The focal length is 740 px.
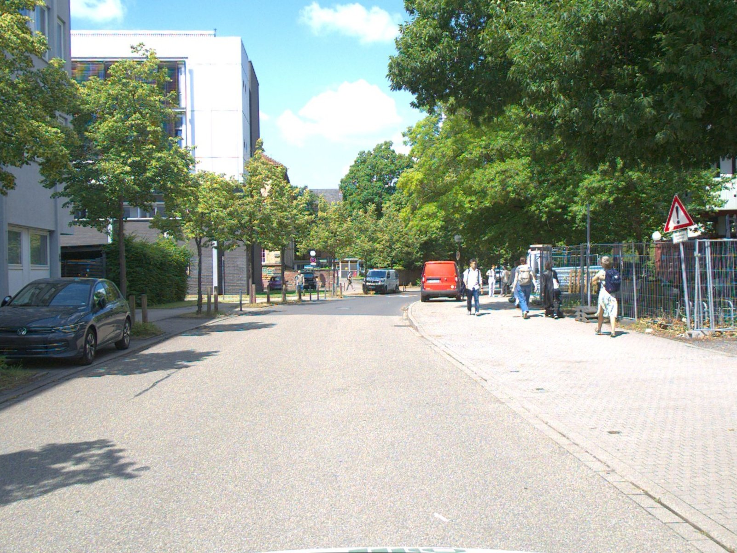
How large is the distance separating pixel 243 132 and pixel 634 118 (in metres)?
39.2

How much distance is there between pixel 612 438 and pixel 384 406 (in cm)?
265

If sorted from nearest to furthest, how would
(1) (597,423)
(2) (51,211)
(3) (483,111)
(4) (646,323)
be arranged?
(1) (597,423) → (4) (646,323) → (3) (483,111) → (2) (51,211)

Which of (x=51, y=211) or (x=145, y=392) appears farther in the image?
(x=51, y=211)

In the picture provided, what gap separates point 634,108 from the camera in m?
16.7

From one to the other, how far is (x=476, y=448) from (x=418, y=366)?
5.55 meters

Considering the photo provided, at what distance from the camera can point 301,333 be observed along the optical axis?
62.1 ft

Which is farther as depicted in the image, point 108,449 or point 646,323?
point 646,323

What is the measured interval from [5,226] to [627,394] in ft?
67.4

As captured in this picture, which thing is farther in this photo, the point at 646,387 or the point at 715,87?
the point at 715,87

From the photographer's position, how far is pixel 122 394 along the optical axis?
964 centimetres

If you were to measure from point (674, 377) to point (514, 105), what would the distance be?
1471 centimetres

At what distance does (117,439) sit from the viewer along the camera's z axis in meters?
6.95

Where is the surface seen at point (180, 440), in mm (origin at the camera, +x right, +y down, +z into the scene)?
(-1728, 1438, 6844)

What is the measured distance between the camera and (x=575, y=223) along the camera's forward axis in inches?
1723

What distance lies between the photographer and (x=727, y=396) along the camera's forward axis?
344 inches

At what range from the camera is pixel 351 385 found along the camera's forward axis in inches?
397

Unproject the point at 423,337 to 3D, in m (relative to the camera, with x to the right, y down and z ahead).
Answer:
(1.29, 1.37, 17.58)

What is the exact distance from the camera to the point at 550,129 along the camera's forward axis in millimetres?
19771

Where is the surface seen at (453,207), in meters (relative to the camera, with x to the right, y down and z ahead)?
(5.07, -3.91, 44.26)

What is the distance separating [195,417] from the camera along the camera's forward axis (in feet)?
25.8

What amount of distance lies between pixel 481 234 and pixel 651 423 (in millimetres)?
38362

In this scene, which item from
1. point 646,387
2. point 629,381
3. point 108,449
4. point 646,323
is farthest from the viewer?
point 646,323
